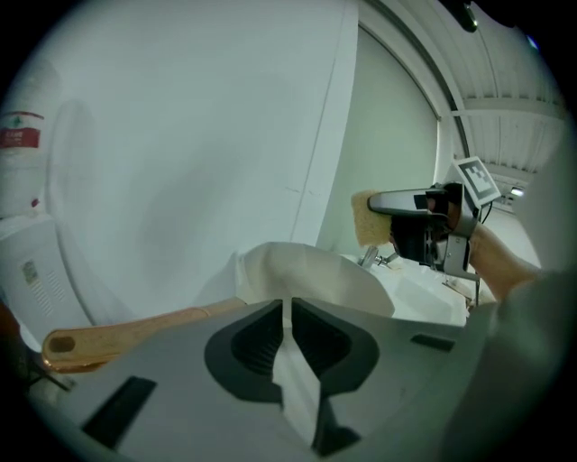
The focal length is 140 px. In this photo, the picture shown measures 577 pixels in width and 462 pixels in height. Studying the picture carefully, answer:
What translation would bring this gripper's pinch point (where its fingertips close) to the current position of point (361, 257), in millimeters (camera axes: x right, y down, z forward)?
(312, 66, 446)

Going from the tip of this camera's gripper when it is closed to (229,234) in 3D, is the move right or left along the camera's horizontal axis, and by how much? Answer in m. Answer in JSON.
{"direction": "left", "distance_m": 0.168}

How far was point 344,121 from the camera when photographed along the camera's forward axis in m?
0.355

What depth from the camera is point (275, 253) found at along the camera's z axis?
36.6cm

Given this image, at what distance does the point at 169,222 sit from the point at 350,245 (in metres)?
0.794

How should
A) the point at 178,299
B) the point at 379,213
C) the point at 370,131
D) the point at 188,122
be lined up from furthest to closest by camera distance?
the point at 370,131
the point at 178,299
the point at 188,122
the point at 379,213

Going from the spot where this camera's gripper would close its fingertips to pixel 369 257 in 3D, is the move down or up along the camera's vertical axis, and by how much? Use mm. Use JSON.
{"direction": "down", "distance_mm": 57}

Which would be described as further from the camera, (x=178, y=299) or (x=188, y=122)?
(x=178, y=299)

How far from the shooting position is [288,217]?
39.5 centimetres

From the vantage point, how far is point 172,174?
0.842ft

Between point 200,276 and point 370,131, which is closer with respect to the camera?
point 200,276

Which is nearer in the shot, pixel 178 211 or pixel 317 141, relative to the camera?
pixel 178 211

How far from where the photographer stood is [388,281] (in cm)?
54.6

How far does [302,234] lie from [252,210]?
0.554 ft

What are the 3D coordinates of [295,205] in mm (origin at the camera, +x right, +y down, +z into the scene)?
(19, -74, 390)

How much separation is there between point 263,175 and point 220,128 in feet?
0.530

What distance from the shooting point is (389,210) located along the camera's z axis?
0.153m

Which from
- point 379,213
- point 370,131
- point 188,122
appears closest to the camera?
point 379,213

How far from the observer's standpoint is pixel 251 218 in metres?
0.358

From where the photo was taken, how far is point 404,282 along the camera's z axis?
57.4cm

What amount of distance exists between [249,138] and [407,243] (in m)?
0.390

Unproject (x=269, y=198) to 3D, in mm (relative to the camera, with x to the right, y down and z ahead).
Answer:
(-53, -86, 359)

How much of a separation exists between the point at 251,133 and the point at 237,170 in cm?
10.4

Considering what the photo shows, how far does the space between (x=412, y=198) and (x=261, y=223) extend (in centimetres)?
33.3

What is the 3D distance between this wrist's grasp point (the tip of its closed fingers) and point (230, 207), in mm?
295

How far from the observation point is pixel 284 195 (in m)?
0.370

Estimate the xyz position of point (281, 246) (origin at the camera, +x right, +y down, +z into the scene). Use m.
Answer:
(-0.020, 0.046, 0.388)
